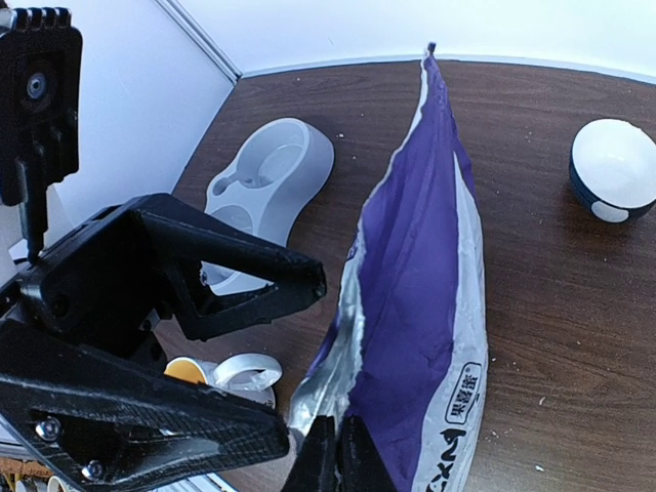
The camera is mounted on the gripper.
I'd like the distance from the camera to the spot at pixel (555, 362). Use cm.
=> around 28.0 centimeters
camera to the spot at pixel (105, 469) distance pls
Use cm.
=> around 7.4 centimeters
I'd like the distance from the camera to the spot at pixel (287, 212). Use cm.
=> around 48.0 centimeters
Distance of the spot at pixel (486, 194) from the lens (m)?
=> around 0.383 meters
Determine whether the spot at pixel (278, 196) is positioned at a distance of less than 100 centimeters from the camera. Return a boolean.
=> true
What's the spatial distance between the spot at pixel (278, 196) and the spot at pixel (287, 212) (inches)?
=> around 1.1 inches
